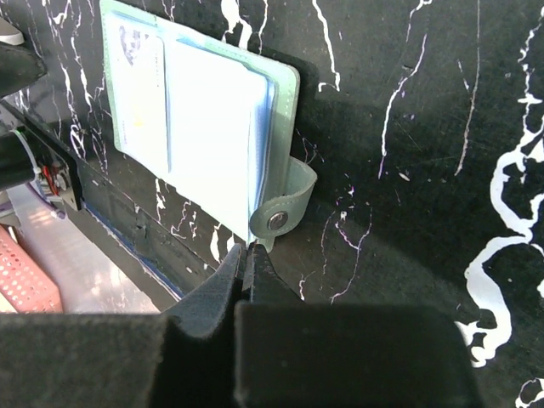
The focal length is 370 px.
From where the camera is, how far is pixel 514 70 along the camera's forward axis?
10.8cm

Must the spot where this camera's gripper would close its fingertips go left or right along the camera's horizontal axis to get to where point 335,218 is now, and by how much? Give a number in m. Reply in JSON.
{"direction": "right", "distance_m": 0.040}

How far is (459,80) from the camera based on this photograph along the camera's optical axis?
11.8 cm

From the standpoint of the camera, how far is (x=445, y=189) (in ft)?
0.443

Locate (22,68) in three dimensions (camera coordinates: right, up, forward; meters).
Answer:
(-0.146, 0.079, 0.212)

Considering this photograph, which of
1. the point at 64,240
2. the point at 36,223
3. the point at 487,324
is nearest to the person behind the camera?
the point at 487,324

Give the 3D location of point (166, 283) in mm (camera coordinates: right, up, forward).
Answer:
(-98, -74, 339)

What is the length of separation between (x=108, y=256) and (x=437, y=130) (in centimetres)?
39.6

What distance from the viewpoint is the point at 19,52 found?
8.23 inches

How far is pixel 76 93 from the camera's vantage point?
1.017 feet

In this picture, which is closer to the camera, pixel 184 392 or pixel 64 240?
pixel 184 392

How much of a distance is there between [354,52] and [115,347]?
0.134 meters

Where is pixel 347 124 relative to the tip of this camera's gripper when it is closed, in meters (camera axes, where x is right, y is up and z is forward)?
(0.041, 0.052, 0.003)

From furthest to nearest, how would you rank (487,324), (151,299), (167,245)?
(151,299)
(167,245)
(487,324)

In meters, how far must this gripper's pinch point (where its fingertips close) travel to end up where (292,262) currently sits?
0.064

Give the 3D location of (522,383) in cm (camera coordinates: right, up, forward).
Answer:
(9.9, -7.1, 14.4)

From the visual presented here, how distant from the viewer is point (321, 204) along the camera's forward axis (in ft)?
0.581

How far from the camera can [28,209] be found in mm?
626

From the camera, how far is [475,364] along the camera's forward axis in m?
0.031

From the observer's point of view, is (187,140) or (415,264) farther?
(187,140)

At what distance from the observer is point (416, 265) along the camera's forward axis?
0.156m

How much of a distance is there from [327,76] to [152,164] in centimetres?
14.4

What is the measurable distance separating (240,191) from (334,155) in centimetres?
5.4

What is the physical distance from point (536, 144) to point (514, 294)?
5.6 cm

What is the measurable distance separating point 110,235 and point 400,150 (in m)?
0.335

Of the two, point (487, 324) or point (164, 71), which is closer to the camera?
point (487, 324)

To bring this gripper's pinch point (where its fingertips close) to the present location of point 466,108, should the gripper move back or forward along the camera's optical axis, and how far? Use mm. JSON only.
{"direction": "back", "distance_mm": 29}
